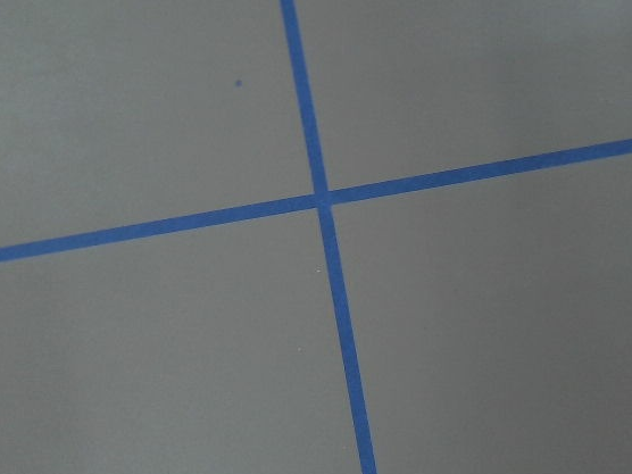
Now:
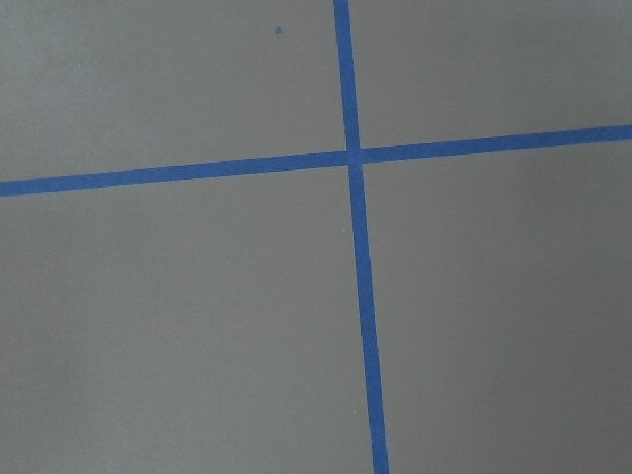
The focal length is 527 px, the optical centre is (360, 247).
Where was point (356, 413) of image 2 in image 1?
[345, 448]
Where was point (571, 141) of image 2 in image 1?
[530, 167]
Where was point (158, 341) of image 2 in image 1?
[146, 395]
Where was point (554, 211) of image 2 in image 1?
[519, 236]
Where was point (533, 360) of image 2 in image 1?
[512, 382]
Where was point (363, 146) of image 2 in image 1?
[330, 188]
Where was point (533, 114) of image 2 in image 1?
[492, 144]
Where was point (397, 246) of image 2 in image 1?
[371, 282]
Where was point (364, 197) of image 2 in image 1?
[335, 237]
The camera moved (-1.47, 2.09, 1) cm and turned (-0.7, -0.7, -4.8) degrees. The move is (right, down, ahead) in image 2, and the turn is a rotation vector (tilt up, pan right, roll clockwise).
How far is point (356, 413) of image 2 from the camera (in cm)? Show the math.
Match in image 1: (345, 448)
Lens distortion: small
Without the rotation = (345, 448) rotated by (0.7, 0.7, 4.8) degrees = (335, 439)
Parallax in y = 439 - 413 = 26 px
Pixels from centre = 439 - 247 = 192 px
Depth = (focal length * move down - pixels from centre * move ahead) / parallax = (527 * 2.09 - 192 * 1) / 26 = (1101.43 - 192) / 26 = 909.43 / 26 = 35.0 cm
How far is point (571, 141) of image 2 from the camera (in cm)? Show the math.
Match in image 1: (530, 167)
Lens distortion: small
Without the rotation = (530, 167) rotated by (0.7, 0.7, 4.8) degrees = (544, 175)
Parallax in y = 175 - 141 = 34 px
Pixels from centre = 175 - 247 = -72 px
Depth = (focal length * move down - pixels from centre * move ahead) / parallax = (527 * 2.09 - (-72) * 1) / 34 = (1101.43 - (-72)) / 34 = 1173.43 / 34 = 34.5 cm
